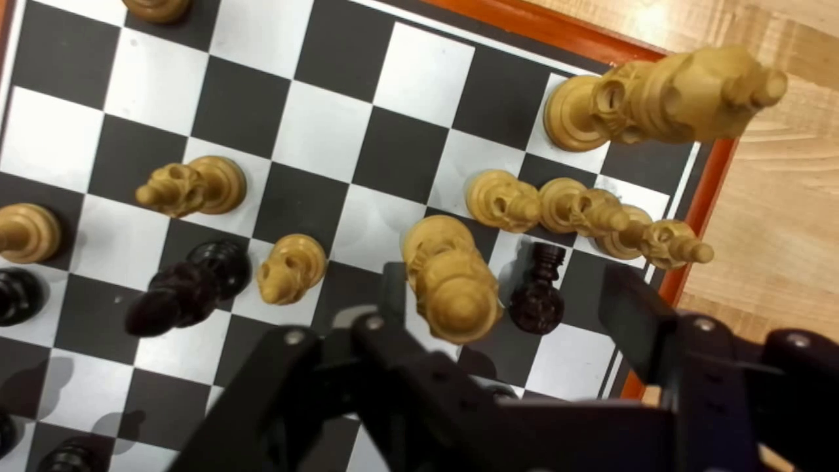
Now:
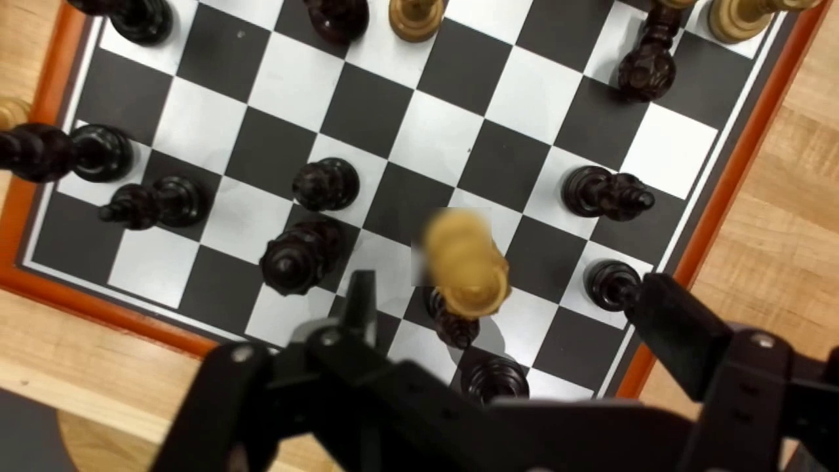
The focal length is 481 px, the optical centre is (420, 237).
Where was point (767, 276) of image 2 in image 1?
hidden
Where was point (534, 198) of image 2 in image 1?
hidden
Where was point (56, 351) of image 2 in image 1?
out of view
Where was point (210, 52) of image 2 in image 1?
[87, 318]
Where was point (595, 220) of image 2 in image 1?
hidden
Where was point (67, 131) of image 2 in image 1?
out of view
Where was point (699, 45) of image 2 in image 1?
[590, 261]
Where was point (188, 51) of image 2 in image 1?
[63, 320]
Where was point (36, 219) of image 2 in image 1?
out of view
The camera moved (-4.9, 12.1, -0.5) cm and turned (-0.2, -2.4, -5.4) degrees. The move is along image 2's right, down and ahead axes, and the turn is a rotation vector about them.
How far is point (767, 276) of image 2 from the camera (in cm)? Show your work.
Same point in image 1: hidden, so can't triangulate
Depth by eye ≈ 29.2 cm
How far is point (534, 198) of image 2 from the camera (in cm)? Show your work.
Same point in image 1: hidden, so can't triangulate
Depth by eye ≈ 26.4 cm
